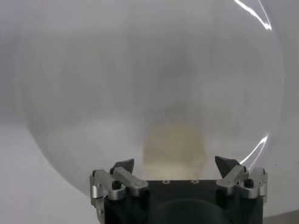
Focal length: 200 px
How far back from the lens is the bun seen at x=172, y=143, in centimetres? Just the number. 25.9
Give the depth of the surface at x=169, y=171 relative to the camera. In centimetres, please. Just the number. 25.9
How far is the surface at x=226, y=133 from me, looking through this camera, in centimetres? Just the number. 26.4
Quick one: depth of the surface at x=35, y=119, in centimetres? Just the number. 24.0
Need depth of the surface at x=289, y=10 from the camera. In centimetres, please. Just the number. 27.1
